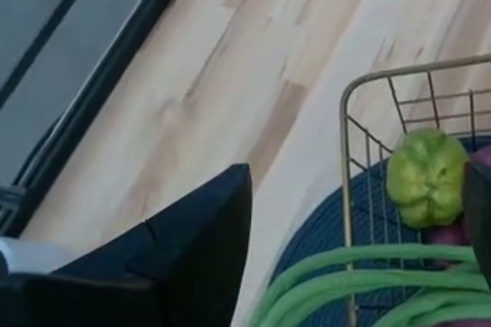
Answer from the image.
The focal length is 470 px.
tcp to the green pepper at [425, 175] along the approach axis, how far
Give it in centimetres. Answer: Looks like 16.2 cm.
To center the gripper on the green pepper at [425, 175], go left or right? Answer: Right, as far as I can tell.
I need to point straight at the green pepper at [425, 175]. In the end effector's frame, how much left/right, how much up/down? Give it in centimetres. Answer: It's 6.0 cm right and 8.7 cm down in the gripper's frame.
